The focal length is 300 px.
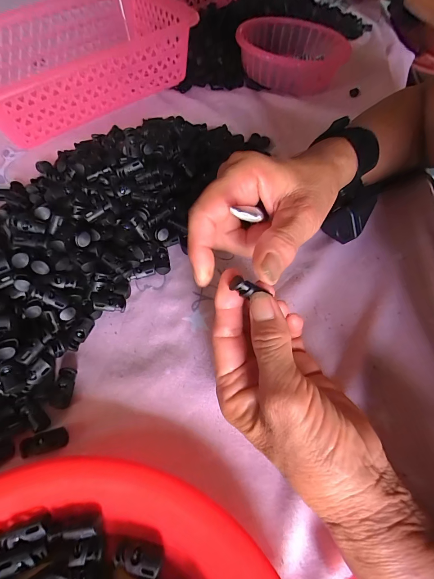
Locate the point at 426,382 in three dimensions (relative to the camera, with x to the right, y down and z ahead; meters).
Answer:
(0.159, 0.071, 0.227)

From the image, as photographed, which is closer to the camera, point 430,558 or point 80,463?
point 430,558

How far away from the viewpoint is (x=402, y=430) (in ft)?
0.686

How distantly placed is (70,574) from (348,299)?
0.875ft

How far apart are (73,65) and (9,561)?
16.77 inches

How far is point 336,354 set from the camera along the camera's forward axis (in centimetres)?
24.0

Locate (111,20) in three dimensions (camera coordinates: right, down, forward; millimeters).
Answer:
(-164, -419, 464)

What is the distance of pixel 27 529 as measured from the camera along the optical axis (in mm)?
163

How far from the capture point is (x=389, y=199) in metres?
0.329

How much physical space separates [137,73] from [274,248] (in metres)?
0.352

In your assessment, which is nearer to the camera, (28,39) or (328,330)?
(328,330)

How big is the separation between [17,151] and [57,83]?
0.326 feet

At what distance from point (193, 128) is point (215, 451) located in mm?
365

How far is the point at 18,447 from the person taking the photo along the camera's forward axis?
0.647ft

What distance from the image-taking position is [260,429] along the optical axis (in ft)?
0.544

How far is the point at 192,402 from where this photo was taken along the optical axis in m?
0.218

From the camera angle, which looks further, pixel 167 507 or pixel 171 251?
pixel 171 251

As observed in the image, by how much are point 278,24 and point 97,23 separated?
28.2 centimetres

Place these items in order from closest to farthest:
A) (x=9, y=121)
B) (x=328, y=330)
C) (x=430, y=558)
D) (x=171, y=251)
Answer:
(x=430, y=558) → (x=328, y=330) → (x=171, y=251) → (x=9, y=121)

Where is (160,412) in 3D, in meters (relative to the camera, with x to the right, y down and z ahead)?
(-0.040, 0.087, 0.211)

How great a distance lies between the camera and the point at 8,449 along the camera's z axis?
197 mm

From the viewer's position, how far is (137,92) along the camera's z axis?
0.401 metres

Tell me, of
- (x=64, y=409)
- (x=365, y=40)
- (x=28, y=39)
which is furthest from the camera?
(x=365, y=40)
